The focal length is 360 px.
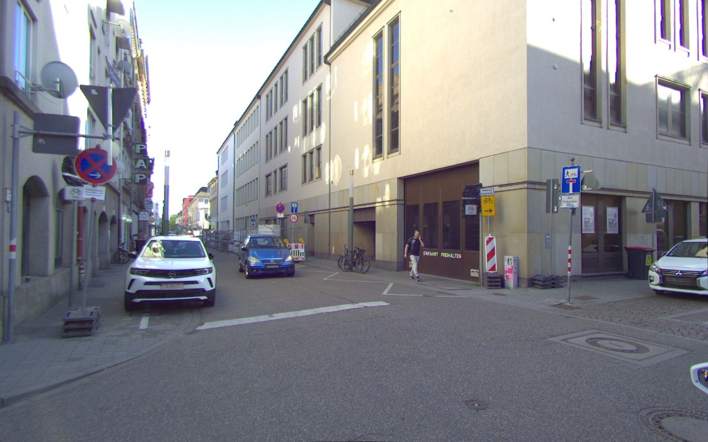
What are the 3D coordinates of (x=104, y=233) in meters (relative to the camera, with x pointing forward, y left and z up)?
(15.87, 11.04, -0.43)

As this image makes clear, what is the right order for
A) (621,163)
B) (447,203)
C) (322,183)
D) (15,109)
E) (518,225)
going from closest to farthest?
(15,109), (518,225), (447,203), (621,163), (322,183)

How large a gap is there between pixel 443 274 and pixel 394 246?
3.15 metres

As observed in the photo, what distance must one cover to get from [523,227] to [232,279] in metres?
9.44

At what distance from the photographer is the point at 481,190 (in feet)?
37.6

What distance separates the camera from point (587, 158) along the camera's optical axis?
39.1 feet

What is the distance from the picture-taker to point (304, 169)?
2670cm

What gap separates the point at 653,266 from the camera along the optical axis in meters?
9.63

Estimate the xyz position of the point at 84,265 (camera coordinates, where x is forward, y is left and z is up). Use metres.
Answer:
(11.39, 8.52, -1.25)

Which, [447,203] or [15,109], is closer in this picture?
[15,109]

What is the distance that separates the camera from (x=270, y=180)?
3516cm

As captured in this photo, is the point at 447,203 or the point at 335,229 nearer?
the point at 447,203

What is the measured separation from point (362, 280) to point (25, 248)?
329 inches

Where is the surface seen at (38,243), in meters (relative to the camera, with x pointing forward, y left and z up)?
(7.46, 6.54, -0.39)

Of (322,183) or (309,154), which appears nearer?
(322,183)

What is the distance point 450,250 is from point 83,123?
42.2 ft

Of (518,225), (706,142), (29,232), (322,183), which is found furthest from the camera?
(322,183)

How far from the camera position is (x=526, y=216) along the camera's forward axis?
10.7 m

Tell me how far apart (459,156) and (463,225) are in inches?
97.2

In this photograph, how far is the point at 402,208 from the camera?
1675cm

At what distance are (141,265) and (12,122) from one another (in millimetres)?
3041

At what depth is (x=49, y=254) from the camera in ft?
25.6

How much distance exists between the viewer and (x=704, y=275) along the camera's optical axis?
8.68 metres
